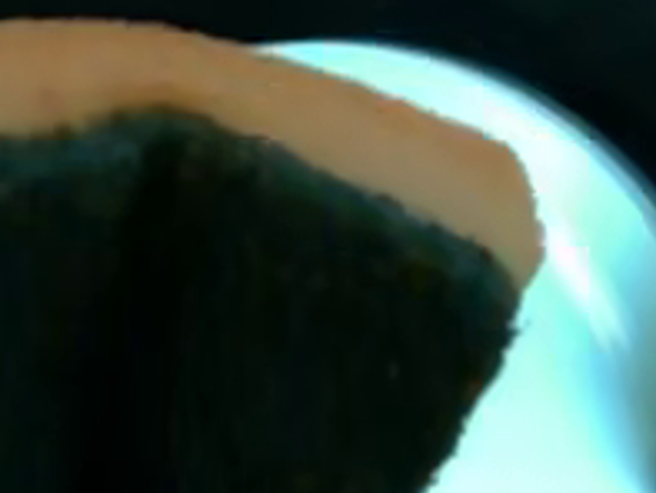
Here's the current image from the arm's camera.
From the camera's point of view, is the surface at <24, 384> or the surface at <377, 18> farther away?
The surface at <377, 18>
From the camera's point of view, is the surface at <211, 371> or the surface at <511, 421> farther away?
The surface at <511, 421>
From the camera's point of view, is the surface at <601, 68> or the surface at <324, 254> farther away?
The surface at <601, 68>
